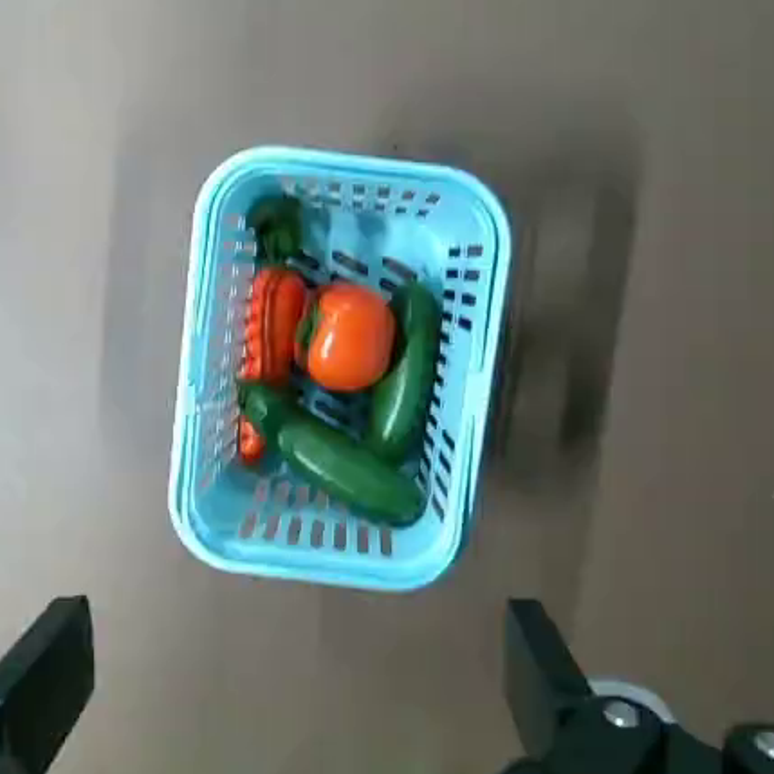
The horizontal and vertical correction to target the shopping basket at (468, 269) is 10 centimeters right and 8 centimeters up.
Measured at the fingertips, my distance to the tomato is 37 centimeters.
